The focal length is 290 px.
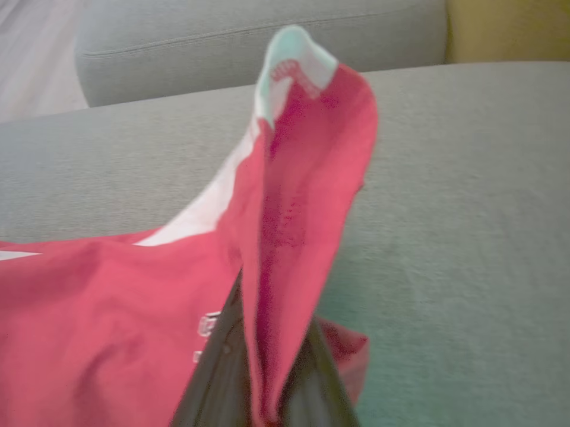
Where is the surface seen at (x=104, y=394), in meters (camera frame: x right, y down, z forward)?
(-0.086, 0.086, 0.126)

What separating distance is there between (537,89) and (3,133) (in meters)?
0.51

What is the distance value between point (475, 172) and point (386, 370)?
143 millimetres

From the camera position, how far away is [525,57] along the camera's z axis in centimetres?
36.5

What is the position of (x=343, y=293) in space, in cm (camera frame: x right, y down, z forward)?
(3.3, 4.6, 16.7)

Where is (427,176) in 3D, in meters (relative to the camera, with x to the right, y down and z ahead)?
(0.095, -0.024, 0.205)

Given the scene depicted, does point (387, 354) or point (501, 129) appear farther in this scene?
point (501, 129)

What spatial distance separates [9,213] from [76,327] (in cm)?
15.3

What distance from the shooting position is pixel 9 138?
0.949 feet

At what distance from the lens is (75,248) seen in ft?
0.55

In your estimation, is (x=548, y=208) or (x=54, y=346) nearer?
(x=54, y=346)

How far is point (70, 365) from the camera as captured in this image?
13.5cm

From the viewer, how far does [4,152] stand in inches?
10.82

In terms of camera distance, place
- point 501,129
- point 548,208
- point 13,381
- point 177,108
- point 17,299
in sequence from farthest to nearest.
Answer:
point 177,108 > point 501,129 > point 548,208 > point 17,299 > point 13,381

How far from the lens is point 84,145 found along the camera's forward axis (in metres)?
0.26

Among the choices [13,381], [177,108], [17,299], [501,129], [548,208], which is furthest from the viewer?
[177,108]

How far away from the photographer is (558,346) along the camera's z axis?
0.15 m

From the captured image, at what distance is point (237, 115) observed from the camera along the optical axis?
261 millimetres

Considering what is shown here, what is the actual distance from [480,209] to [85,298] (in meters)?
0.24

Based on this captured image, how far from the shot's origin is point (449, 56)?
43.9 cm

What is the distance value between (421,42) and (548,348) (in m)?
0.40

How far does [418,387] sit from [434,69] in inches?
10.34

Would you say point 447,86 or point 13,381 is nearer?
point 13,381
